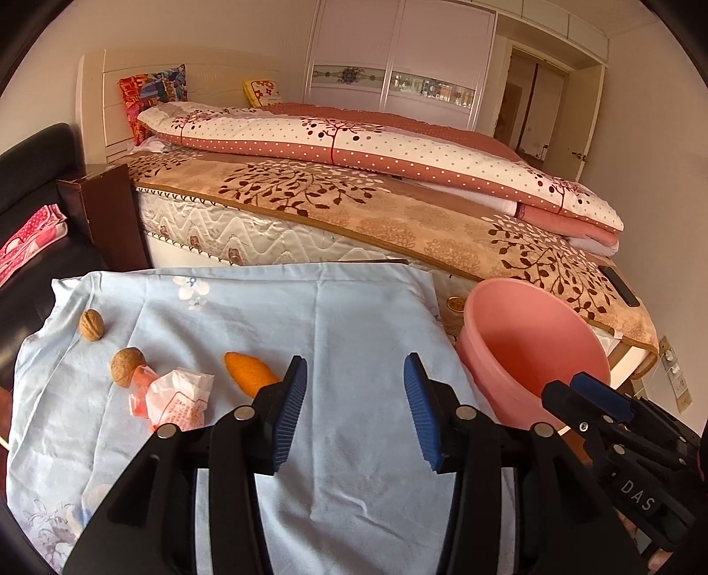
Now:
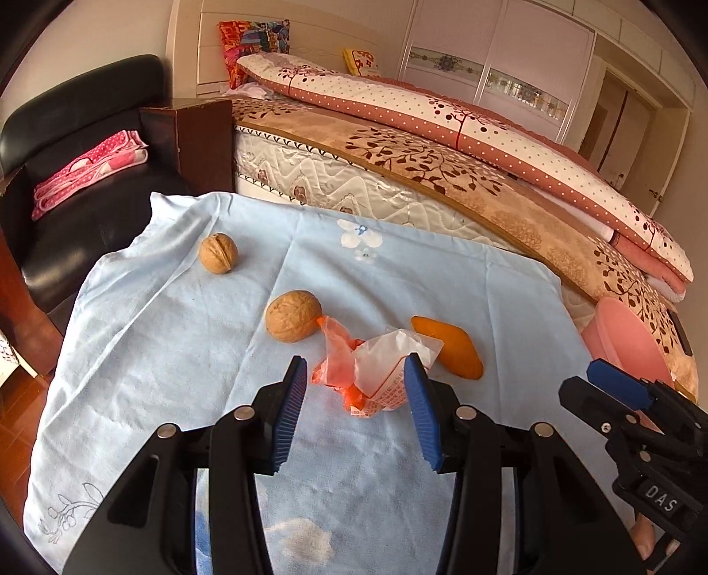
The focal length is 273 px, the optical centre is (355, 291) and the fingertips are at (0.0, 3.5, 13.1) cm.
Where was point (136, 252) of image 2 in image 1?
[44, 332]
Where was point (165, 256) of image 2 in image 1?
[62, 333]
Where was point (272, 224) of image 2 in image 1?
[130, 291]
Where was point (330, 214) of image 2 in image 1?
[170, 273]
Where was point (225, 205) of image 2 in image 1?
[97, 282]
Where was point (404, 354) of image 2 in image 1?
[178, 390]
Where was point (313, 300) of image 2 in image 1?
[135, 354]
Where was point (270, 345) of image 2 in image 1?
[120, 391]
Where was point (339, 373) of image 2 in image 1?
[139, 407]
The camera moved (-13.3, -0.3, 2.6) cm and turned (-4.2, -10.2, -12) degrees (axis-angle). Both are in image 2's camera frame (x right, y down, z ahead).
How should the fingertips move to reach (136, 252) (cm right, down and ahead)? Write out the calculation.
Match in image 1: (44, 332)
Lens distortion: too large to triangulate
Depth by eye ~ 18.9 cm
Right of the camera ~ -20.0 cm
Down from the camera ~ -3.6 cm
From the fingertips = (right, down, depth) - fingertips = (-20.0, -3.6, 18.9) - (0.0, 3.5, 13.1) = (-20.0, -7.1, 5.8) cm
Would the fingertips close on that exact spot? no
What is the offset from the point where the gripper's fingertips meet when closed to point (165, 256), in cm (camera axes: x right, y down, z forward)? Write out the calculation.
Match in image 1: (62, 333)
Lens distortion: too large to triangulate
Depth by eye ~ 20.0 cm
Right of the camera ~ -17.0 cm
Down from the camera ~ -3.1 cm
From the fingertips = (right, down, depth) - fingertips = (-17.0, -3.1, 20.0) - (0.0, 3.5, 13.1) = (-17.0, -6.6, 6.9) cm
Would the fingertips close on that exact spot? no
